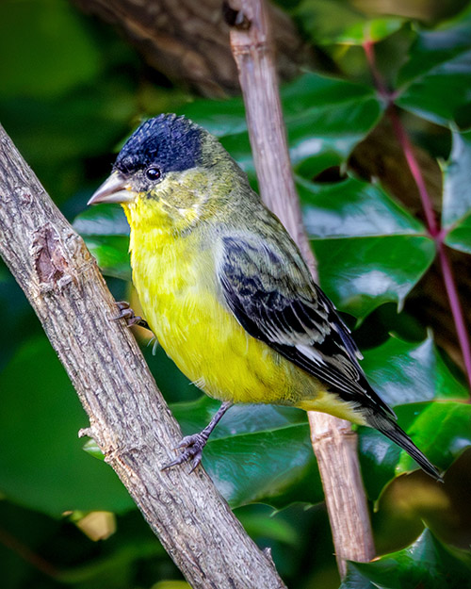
Say which is nearer to the lens: the surface at (x=294, y=228) or the surface at (x=51, y=42).

The surface at (x=294, y=228)

What's the depth of the small bird located at (x=233, y=286) in this frame, in centimeters?

Roughly 25.7 cm

Could you estimate how far the surface at (x=54, y=470) is from the camera, in centimeters?

Roughly 28.6 cm

Can you tell how far the surface at (x=390, y=459) is from the camera, in centimeters?

Roughly 27.4 cm

how far away is the small bird located at (x=233, y=286) from the surface at (x=54, y=470)
Give it in centimeters.

Roughly 7.1 cm

Please estimate how far the surface at (x=294, y=228) lies from the surface at (x=51, y=42). Give it in centimeters.

Roughly 11.0 cm

